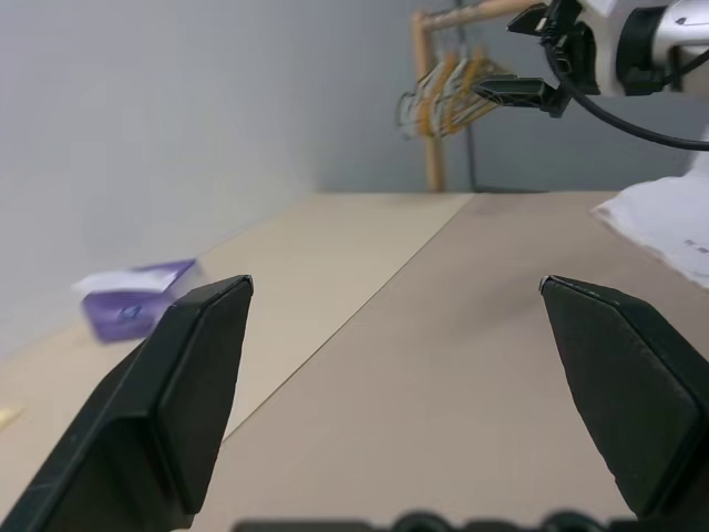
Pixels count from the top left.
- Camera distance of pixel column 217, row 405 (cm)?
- 7.7 cm
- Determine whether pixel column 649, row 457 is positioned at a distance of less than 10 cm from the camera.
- yes
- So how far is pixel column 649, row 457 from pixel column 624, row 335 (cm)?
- 1.9 cm
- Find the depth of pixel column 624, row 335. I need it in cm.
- 7.3 cm
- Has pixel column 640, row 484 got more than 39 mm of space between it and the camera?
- yes
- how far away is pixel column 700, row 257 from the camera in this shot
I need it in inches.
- 18.3 in
